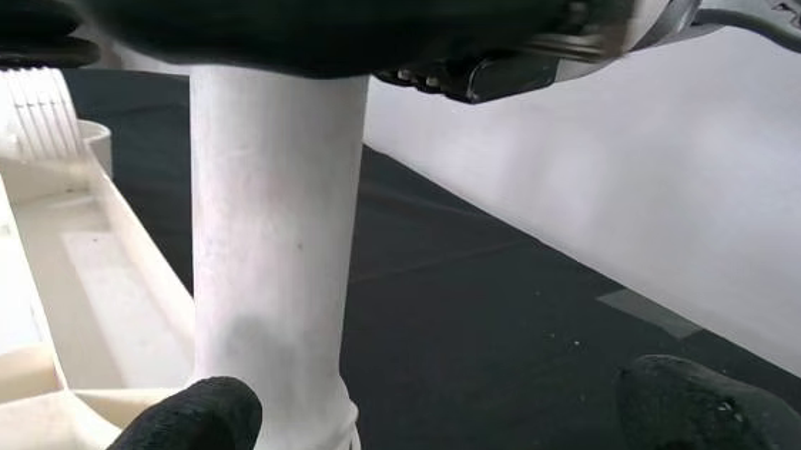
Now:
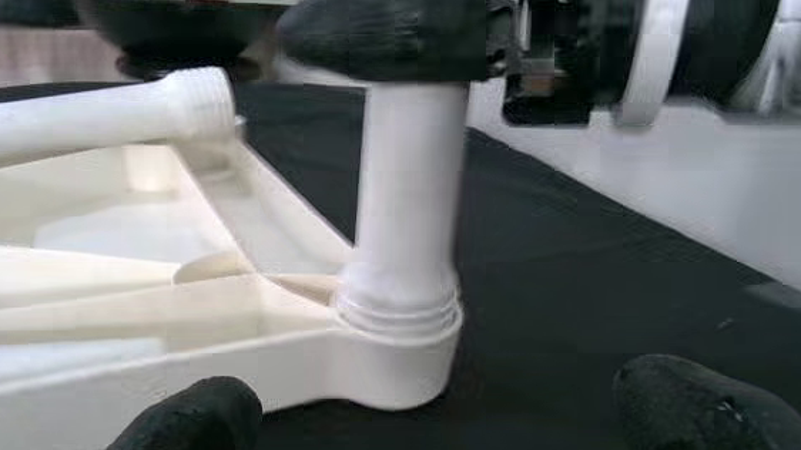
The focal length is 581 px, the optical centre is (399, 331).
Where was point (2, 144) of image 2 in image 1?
out of view
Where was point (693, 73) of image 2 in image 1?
moved
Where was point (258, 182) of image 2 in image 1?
[116, 216]
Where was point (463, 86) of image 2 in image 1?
moved
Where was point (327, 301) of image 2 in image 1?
hidden
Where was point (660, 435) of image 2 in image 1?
on the gripper
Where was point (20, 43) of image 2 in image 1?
out of view
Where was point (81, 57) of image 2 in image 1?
out of view
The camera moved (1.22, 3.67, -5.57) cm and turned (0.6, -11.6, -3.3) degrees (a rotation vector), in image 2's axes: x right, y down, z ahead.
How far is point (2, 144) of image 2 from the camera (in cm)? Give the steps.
Same point in image 1: out of view, so can't triangulate
Depth: about 36.1 cm
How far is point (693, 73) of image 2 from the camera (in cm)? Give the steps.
Same point in image 1: it moved, so can't triangulate
Depth: about 18.7 cm
